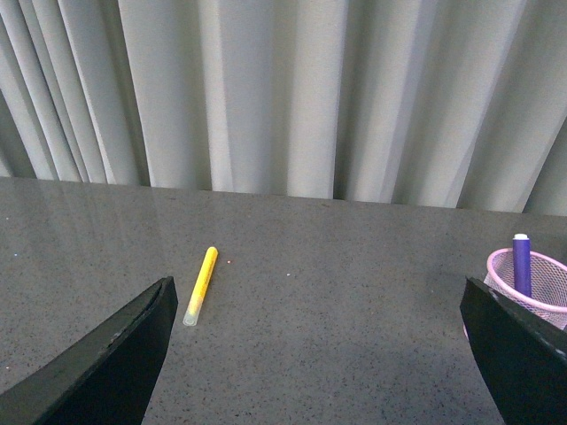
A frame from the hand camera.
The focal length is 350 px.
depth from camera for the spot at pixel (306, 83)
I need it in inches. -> That's 22.2 in.
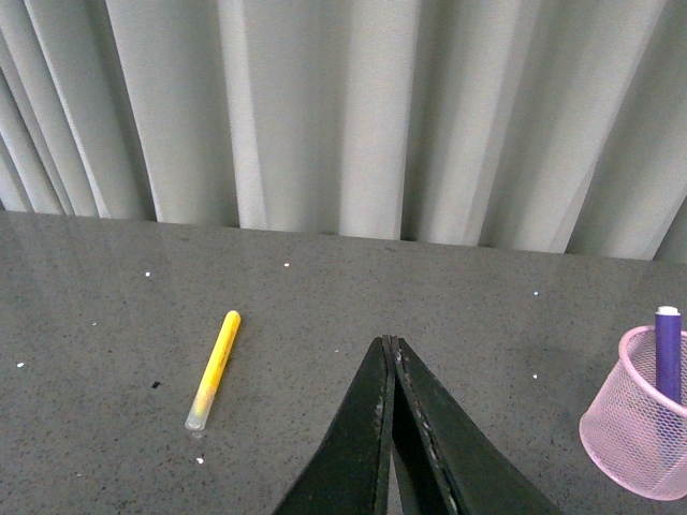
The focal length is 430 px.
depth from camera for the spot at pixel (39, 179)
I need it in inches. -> That's 23.0 in.
